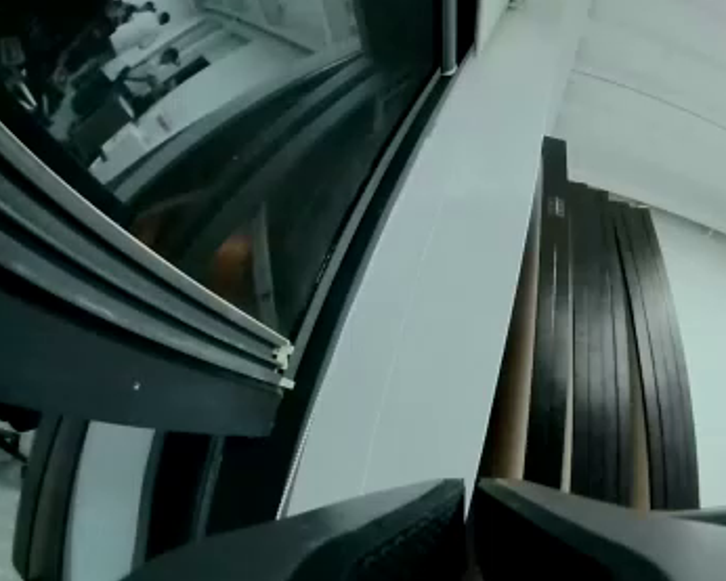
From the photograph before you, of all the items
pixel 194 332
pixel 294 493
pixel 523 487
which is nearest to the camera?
pixel 523 487

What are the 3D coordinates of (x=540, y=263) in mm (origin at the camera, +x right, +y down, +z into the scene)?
(347, -61, 561)

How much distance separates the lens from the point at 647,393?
49.3cm

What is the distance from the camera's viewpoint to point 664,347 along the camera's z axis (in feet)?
1.719

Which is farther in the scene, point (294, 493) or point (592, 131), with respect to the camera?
point (592, 131)

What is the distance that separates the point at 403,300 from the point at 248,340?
0.791 ft

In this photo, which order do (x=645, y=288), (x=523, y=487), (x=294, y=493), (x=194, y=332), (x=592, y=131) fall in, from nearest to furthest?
(x=523, y=487), (x=194, y=332), (x=294, y=493), (x=645, y=288), (x=592, y=131)

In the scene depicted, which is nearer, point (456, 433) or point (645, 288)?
point (456, 433)

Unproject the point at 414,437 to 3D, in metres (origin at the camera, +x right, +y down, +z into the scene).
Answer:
(0.064, 0.208, 0.418)

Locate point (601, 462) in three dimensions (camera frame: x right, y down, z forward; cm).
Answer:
(46.7, 36.0, 46.4)

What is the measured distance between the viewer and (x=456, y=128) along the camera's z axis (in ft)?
2.194

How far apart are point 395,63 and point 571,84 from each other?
5.897 feet

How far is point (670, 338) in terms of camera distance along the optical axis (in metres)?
0.527

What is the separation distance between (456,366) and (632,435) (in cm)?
47.0

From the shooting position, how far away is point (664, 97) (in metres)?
1.227

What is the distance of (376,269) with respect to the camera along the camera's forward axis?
1.787 ft

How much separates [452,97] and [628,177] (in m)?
2.128

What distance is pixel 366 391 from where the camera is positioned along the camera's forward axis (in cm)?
46.1

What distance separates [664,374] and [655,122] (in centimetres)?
201.4

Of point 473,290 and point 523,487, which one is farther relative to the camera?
point 473,290

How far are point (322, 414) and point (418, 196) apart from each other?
422 mm

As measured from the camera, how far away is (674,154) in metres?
1.450

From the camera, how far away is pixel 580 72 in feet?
4.771
